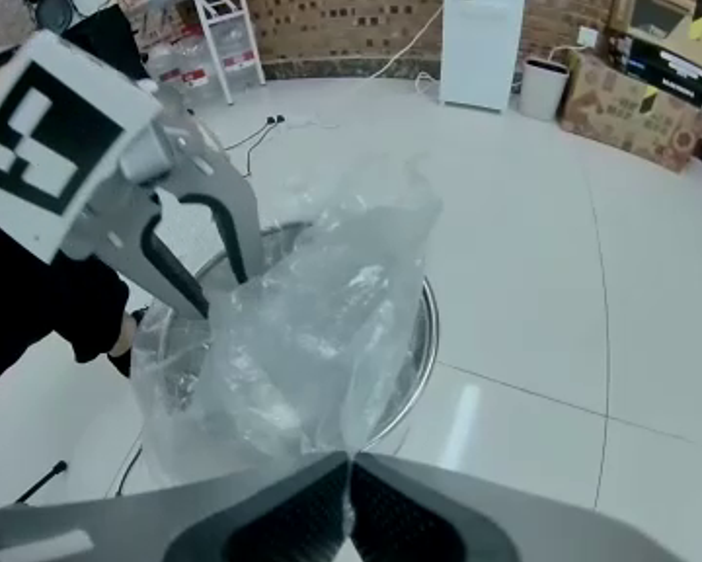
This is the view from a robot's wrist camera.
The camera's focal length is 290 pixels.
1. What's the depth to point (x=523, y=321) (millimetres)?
Approximately 533 millimetres.
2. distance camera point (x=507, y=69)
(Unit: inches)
Approximately 39.0 inches.
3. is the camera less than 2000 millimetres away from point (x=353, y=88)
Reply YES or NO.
YES.
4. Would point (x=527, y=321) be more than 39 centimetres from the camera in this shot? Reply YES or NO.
YES.
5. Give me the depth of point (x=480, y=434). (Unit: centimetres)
Approximately 41.6 centimetres.
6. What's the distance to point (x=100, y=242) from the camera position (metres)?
Approximately 0.145 metres.
